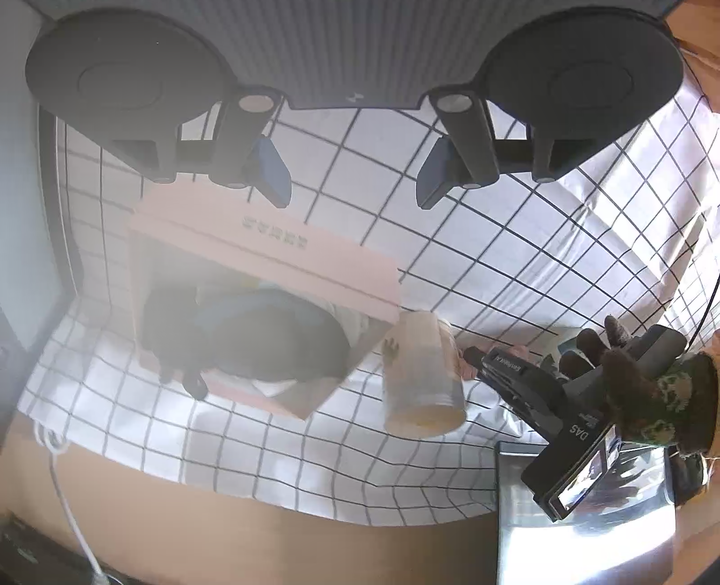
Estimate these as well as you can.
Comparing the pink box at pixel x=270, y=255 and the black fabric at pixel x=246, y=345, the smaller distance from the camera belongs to the pink box.
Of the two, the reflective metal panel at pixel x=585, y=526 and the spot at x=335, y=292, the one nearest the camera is the spot at x=335, y=292.
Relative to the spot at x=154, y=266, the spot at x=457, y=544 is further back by 12 centimetres.
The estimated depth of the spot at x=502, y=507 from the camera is 29 centimetres.
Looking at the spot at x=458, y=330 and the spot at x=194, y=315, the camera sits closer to the spot at x=194, y=315.
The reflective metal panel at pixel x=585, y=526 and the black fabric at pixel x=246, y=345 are 53 centimetres apart.
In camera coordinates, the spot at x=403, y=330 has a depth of 31 centimetres.
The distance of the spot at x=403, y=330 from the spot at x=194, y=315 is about 19 centimetres.
